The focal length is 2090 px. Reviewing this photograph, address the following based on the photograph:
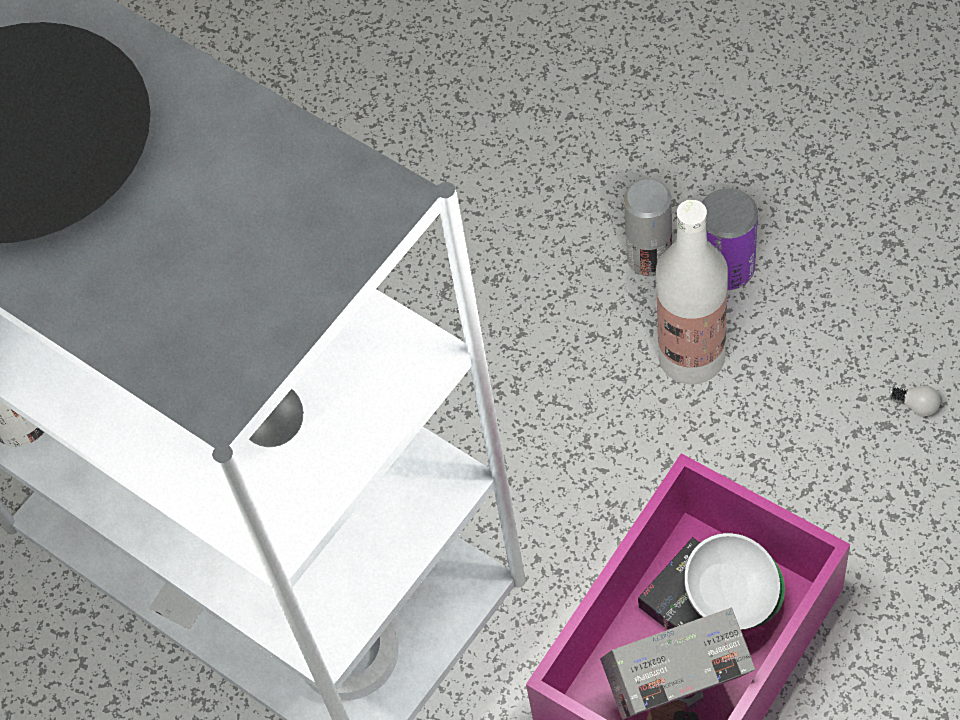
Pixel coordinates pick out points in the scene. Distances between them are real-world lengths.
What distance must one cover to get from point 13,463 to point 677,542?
0.71 m

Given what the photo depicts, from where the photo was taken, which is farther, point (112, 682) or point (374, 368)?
point (112, 682)

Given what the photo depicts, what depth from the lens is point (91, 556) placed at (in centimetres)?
231.1

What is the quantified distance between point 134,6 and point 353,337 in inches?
40.55

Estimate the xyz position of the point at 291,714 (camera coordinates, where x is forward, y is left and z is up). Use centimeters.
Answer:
(220.1, 19.9, -37.3)

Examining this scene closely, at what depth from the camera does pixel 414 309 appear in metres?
2.45

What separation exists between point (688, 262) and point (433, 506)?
1.271ft

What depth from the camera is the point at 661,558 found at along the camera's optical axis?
2265 millimetres

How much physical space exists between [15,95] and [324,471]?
40.2 cm

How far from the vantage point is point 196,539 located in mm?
2031

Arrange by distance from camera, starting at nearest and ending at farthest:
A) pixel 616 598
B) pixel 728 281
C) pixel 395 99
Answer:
pixel 616 598, pixel 728 281, pixel 395 99

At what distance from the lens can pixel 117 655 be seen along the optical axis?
2.27 meters

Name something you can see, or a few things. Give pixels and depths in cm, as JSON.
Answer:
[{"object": "bottle", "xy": [691, 301], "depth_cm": 220.5}, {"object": "box", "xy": [677, 663], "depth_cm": 204.2}]

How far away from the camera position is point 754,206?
2.33 meters

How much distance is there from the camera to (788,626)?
2.09 metres

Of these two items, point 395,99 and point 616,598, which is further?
point 395,99

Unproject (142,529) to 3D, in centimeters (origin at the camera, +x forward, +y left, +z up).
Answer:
(204.2, 33.0, -16.6)

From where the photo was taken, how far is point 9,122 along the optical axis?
1.66 m
